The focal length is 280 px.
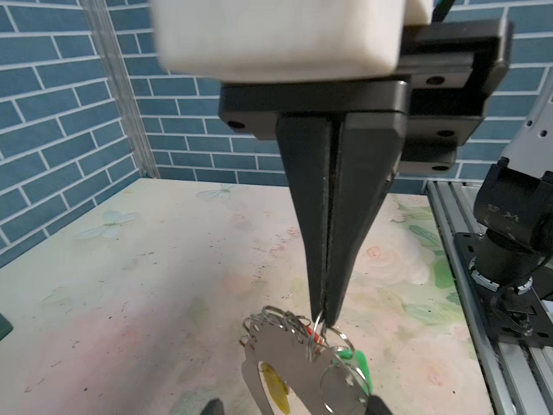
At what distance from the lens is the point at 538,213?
0.892 feet

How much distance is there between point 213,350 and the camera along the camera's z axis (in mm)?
320

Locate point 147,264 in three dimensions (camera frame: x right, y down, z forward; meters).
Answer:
(-0.209, 0.090, 0.469)

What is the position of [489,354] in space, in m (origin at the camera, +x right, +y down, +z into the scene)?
(0.235, 0.150, 0.283)

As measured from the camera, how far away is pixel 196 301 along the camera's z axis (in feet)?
1.272

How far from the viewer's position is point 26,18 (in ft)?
1.879

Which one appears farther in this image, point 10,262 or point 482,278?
point 10,262

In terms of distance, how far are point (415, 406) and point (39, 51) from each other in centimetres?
79.9

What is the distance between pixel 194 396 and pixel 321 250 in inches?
10.43

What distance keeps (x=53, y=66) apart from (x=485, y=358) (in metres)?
0.843

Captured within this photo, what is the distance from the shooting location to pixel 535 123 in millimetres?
278

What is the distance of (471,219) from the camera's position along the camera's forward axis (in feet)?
1.625

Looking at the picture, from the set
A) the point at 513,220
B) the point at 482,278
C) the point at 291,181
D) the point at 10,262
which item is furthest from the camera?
the point at 10,262

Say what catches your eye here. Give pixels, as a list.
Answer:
- keyring [280,356]

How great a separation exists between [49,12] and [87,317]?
0.557 meters

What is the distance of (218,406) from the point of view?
0.276 ft

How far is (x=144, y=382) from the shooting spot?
11.62 inches

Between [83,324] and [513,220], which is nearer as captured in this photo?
[513,220]
